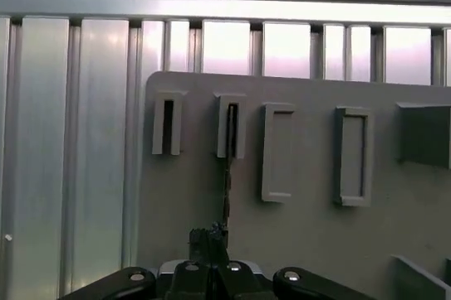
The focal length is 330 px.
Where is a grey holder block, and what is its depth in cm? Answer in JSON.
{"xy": [426, 123], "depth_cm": 18.2}
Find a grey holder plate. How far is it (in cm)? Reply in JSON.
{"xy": [333, 204], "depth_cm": 20.3}
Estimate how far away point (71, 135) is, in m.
0.213
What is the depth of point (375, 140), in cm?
20.4
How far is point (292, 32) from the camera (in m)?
0.213
